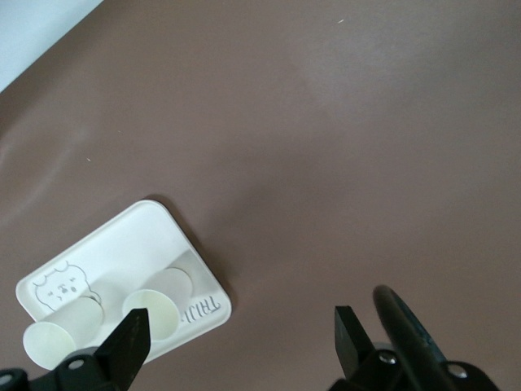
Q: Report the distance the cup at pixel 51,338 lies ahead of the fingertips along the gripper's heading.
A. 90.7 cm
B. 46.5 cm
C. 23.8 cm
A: C
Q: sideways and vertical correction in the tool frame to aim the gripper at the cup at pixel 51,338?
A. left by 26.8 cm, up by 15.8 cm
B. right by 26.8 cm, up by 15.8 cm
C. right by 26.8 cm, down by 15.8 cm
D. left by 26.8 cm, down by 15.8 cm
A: D
